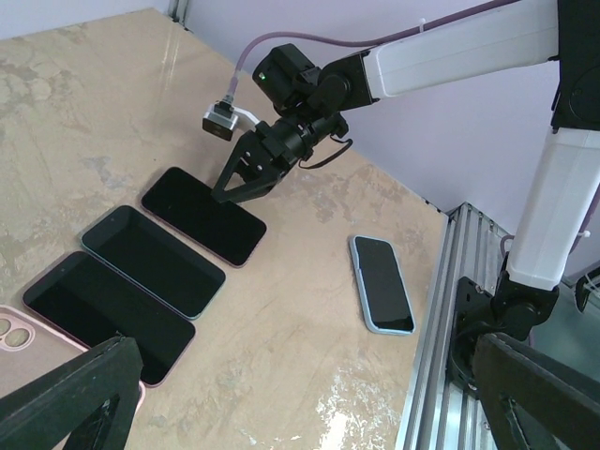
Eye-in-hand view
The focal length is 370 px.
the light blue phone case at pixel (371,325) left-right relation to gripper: Right
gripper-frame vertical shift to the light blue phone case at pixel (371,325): 247 millimeters down
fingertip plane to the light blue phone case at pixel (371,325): 299 millimeters
